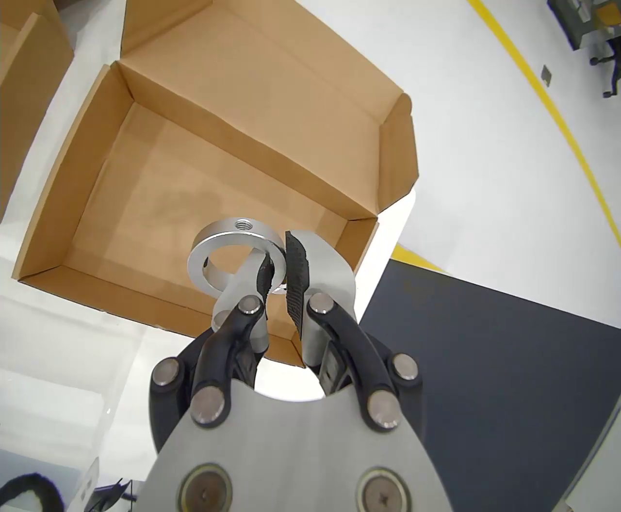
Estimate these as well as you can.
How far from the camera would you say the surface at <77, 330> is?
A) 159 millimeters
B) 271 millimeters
B)
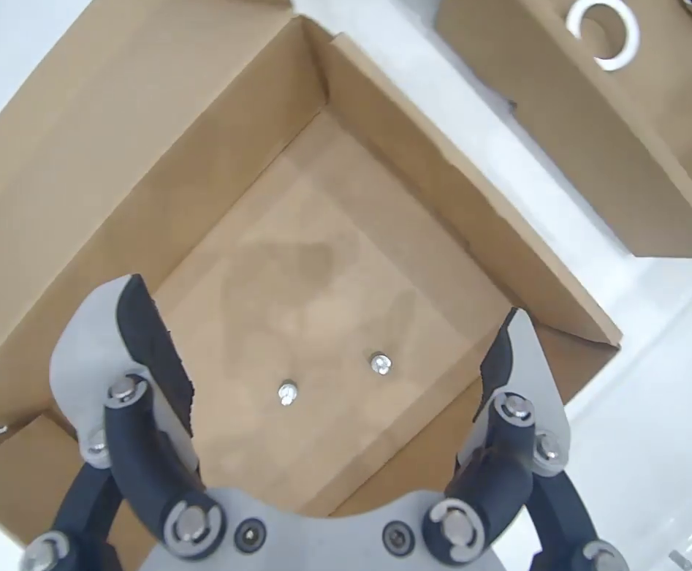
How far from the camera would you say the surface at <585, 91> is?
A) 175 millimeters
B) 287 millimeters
A)
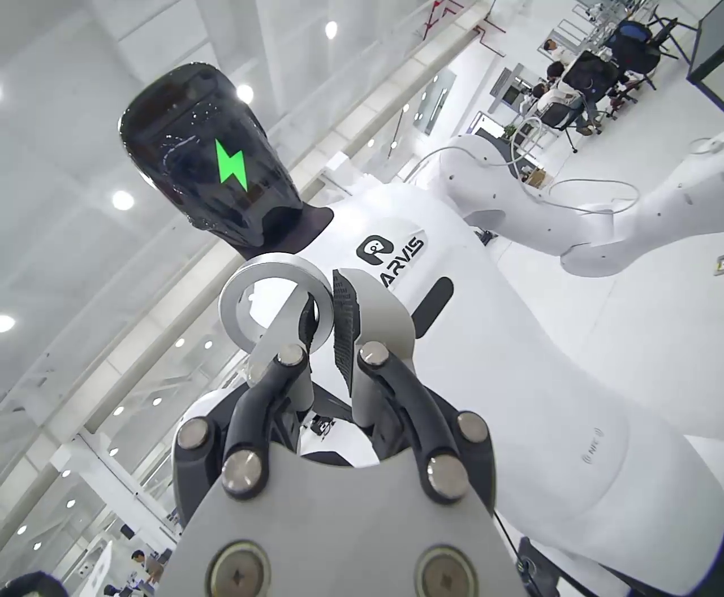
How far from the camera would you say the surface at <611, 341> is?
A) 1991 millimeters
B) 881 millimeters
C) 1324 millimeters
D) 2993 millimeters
C)
